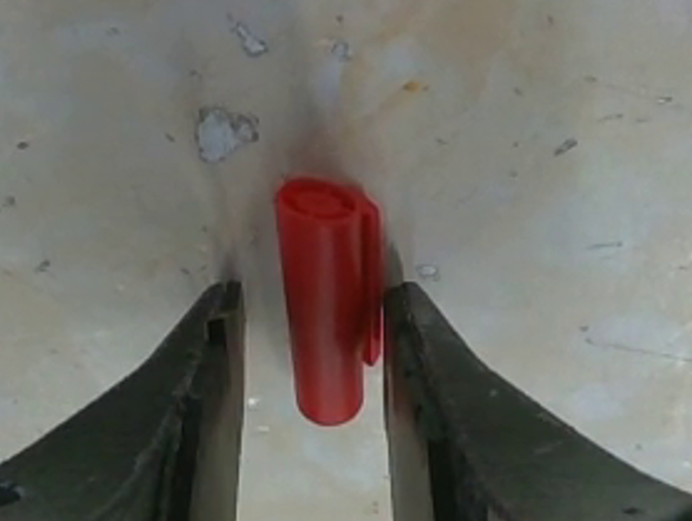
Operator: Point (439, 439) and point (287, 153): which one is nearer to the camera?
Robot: point (439, 439)
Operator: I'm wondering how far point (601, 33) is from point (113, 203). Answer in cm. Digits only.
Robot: 7.1
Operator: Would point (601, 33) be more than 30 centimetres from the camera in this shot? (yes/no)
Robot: No
